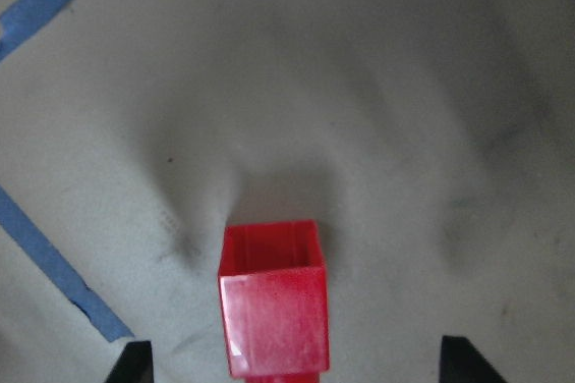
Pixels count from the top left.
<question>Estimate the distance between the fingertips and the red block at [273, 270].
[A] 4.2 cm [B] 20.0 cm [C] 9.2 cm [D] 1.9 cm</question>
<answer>A</answer>
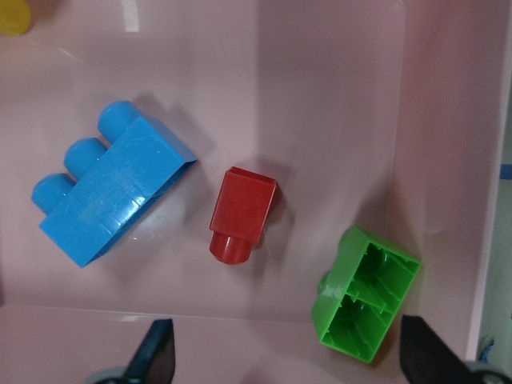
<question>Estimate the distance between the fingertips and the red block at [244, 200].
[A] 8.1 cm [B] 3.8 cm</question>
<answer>A</answer>
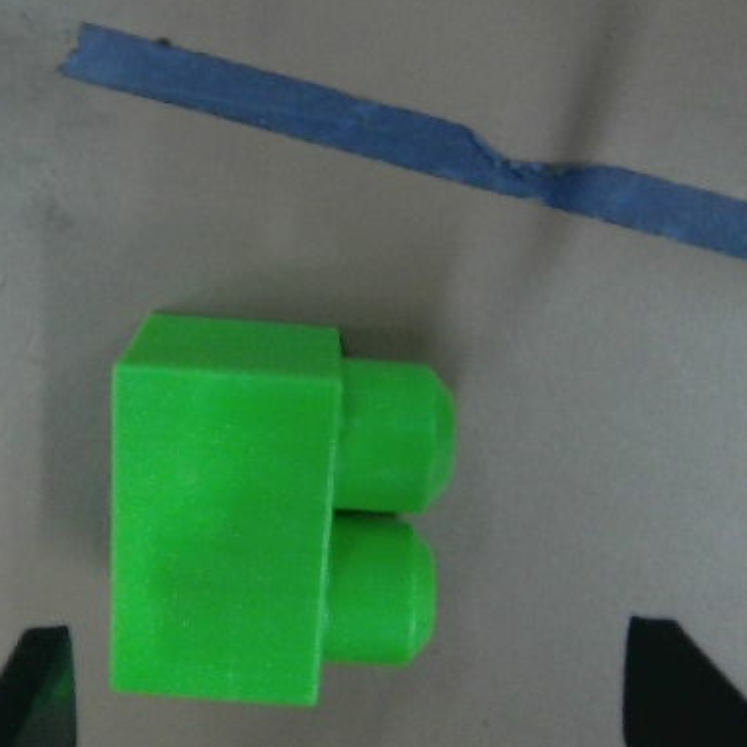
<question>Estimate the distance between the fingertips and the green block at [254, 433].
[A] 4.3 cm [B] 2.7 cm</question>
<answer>A</answer>
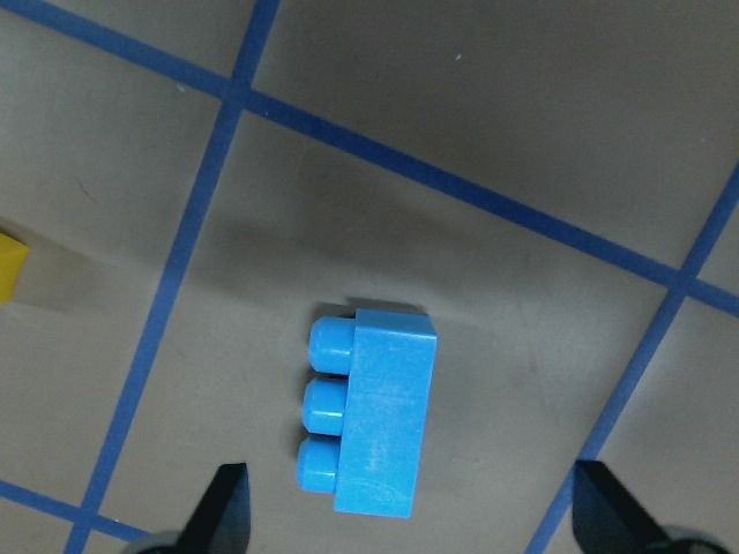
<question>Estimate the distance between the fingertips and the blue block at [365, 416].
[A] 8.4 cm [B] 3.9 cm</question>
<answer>A</answer>
